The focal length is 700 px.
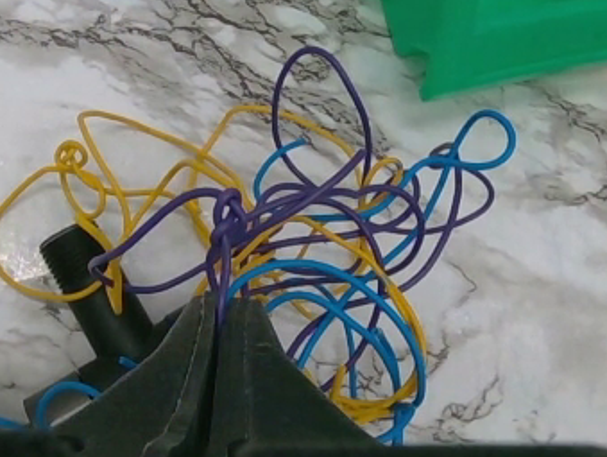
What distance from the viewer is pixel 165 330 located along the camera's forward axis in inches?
8.39

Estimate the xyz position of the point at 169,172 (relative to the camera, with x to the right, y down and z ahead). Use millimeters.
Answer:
(-47, -19, 242)

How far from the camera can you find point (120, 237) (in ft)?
0.761

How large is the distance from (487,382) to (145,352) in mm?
133

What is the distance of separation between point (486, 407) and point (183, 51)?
0.569 ft

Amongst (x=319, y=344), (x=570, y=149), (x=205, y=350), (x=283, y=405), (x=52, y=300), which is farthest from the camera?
(x=570, y=149)

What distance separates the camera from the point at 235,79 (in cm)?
25.6

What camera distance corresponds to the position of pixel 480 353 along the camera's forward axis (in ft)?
0.888

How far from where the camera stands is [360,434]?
0.083 m

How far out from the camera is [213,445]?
0.254 feet

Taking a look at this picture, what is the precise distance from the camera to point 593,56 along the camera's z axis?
0.269m

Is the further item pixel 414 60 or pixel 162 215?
pixel 414 60

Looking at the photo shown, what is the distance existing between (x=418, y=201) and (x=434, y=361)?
6.0cm

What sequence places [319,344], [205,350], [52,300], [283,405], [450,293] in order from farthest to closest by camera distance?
[450,293] → [319,344] → [52,300] → [205,350] → [283,405]

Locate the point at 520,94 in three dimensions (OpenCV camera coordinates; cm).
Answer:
(8.9, -5.5, 29.5)

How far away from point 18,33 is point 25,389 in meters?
0.119

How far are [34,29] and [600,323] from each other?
0.800ft

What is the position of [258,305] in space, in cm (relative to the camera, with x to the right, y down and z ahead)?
(-0.9, 1.5, 13.9)

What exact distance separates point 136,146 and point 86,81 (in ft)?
0.092

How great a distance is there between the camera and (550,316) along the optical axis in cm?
28.3

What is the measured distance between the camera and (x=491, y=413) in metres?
0.268

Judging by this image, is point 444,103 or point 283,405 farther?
point 444,103

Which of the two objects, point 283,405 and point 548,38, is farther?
point 548,38
